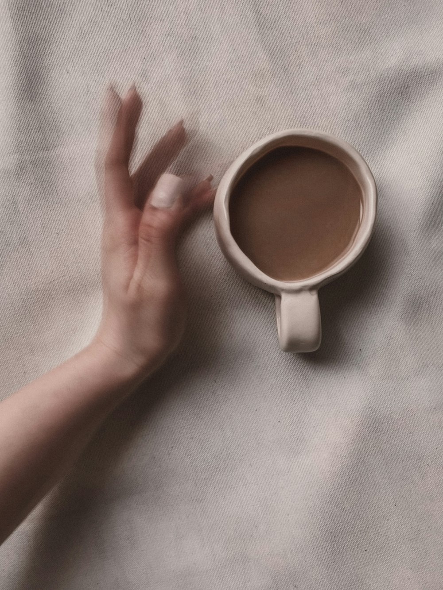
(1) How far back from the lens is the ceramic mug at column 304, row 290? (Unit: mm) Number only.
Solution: 449
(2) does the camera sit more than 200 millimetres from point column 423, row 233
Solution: Yes.
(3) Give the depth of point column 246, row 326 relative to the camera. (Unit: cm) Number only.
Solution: 48.6
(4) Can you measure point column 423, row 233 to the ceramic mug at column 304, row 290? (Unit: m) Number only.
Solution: 0.094
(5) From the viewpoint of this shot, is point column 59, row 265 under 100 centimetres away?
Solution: Yes.
